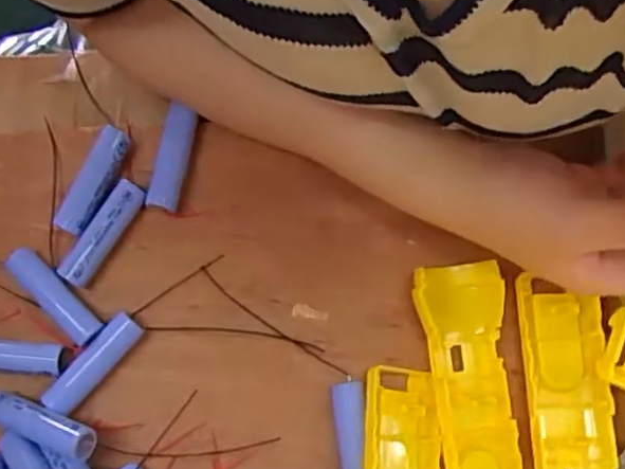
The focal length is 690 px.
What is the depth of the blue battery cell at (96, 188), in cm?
39.9
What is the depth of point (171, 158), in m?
0.393
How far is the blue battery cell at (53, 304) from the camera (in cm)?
39.1
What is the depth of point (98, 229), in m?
0.383
